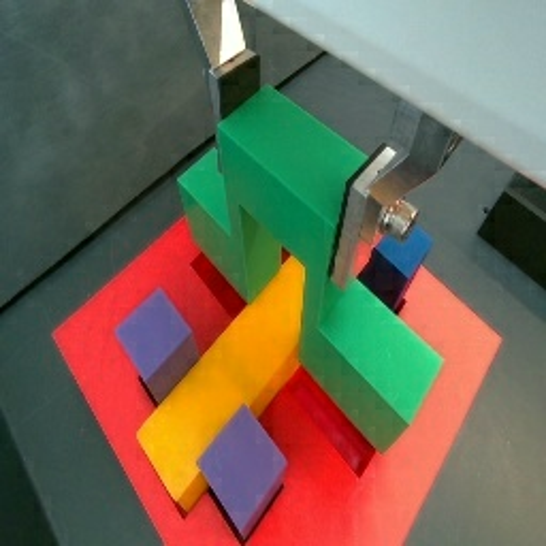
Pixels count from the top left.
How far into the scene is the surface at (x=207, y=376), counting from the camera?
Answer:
about 19.5 centimetres
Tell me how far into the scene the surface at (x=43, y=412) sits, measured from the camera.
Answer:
about 26.5 centimetres
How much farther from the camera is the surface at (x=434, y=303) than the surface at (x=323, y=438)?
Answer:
about 4.2 centimetres
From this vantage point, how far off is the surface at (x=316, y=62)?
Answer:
about 47.2 centimetres
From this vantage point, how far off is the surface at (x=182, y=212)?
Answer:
about 35.3 centimetres
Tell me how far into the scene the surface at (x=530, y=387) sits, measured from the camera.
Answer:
about 28.0 centimetres
